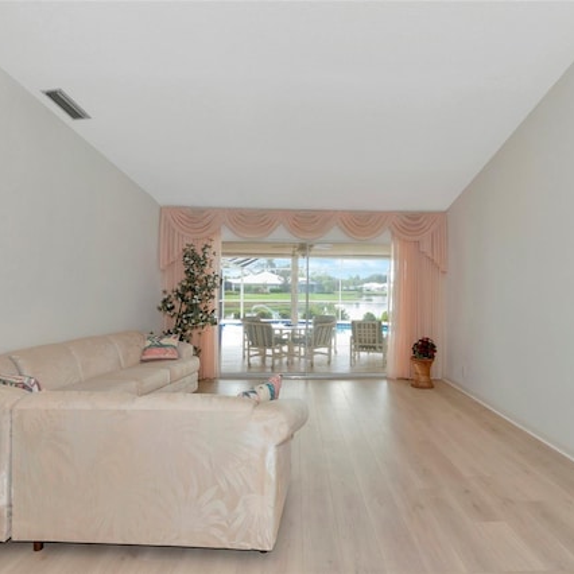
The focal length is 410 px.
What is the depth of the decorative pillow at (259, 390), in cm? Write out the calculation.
Endpoints: (240, 396), (280, 375)
Actual size ≈ 26.2 cm
Size in the image = √((280 - 240)² + (396 - 375)²) = 45 px
Depth = focal length × actual size / size in the image = 410 × 26.2 / 45 = 238.7 cm
